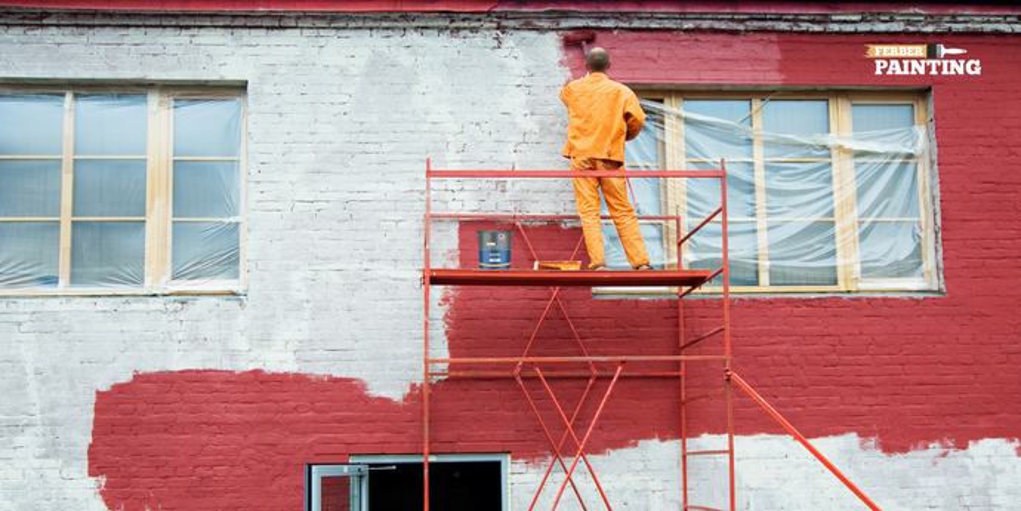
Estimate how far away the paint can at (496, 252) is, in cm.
574.2
